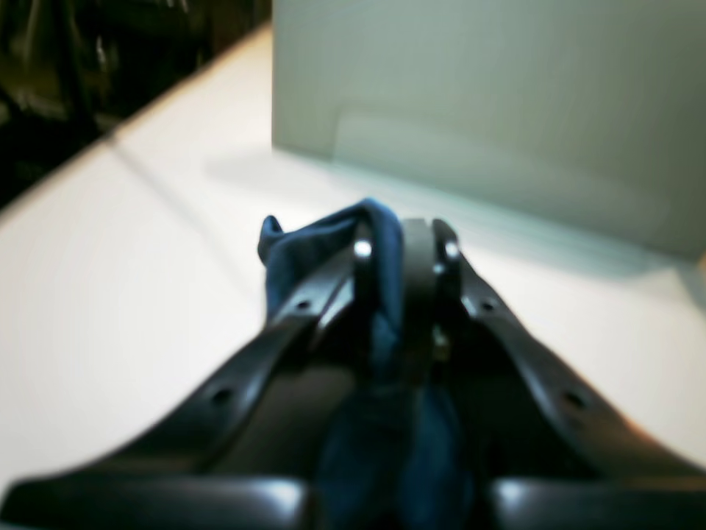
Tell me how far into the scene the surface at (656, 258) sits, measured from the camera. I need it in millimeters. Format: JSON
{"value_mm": 596}
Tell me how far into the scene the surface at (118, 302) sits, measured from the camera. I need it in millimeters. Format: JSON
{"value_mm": 425}
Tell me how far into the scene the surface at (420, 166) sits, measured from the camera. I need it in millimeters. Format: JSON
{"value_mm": 609}
